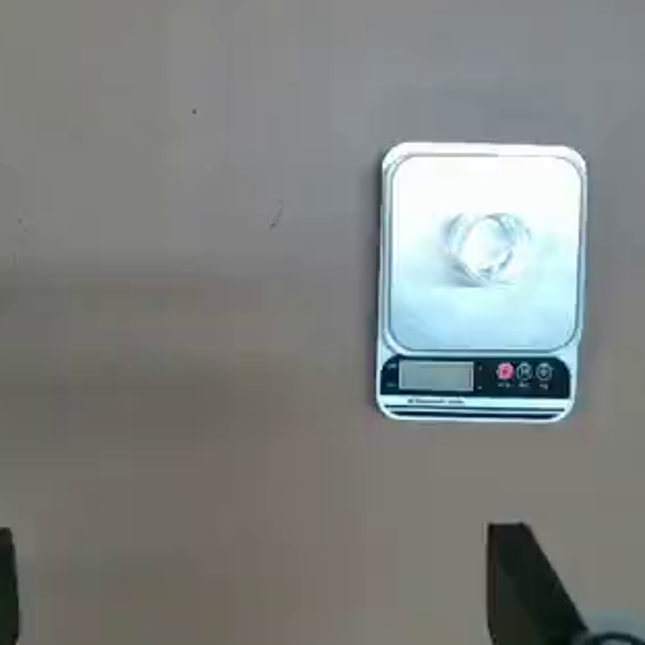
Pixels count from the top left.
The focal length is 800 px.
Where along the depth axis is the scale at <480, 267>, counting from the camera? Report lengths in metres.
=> about 0.564 metres
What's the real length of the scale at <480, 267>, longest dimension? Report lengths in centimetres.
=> about 20.2 centimetres
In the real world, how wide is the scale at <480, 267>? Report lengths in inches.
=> about 5.6 inches
